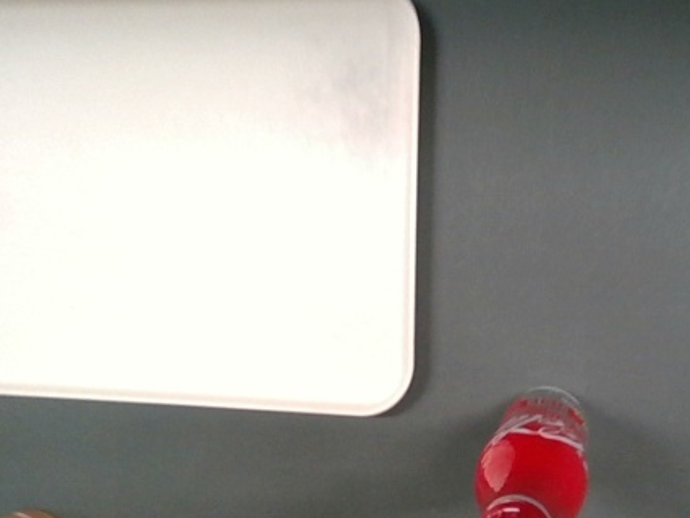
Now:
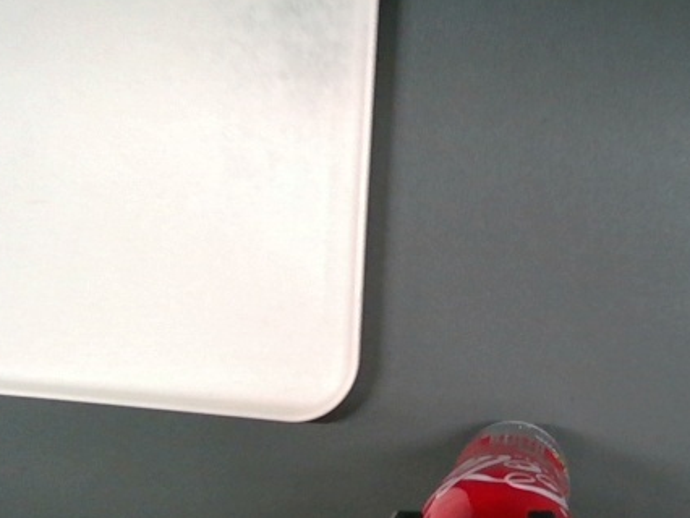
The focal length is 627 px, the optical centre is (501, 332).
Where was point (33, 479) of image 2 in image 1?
[152, 470]
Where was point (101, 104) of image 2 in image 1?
[199, 166]
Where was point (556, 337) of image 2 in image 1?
[573, 340]
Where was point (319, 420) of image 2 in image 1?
[384, 413]
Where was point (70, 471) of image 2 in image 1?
[182, 463]
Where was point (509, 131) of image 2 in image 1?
[528, 175]
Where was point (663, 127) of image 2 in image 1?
[653, 166]
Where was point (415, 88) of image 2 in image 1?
[451, 143]
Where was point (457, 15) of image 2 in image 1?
[483, 83]
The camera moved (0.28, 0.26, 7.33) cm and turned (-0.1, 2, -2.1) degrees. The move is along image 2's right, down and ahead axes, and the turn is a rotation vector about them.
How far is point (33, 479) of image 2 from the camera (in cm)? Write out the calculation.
Match in image 1: (152, 470)
Lens distortion: too large to triangulate
Depth ≈ 34.3 cm
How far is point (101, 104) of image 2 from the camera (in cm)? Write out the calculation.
Match in image 1: (199, 166)
Lens distortion: small
With the camera's turn undone = (199, 166) rotated by (0.1, -2, 2.1) degrees = (178, 150)
Disparity in x = 178 - 101 = 77 px
Pixels from centre = 178 - 501 = -323 px
Depth = (focal length × move right - pixels from centre × move ahead) / disparity = (627 × 0.28 - (-323) × 7.33) / 77 = (175.56 - (-2367.59)) / 77 = 2543.15 / 77 = 33.0 cm
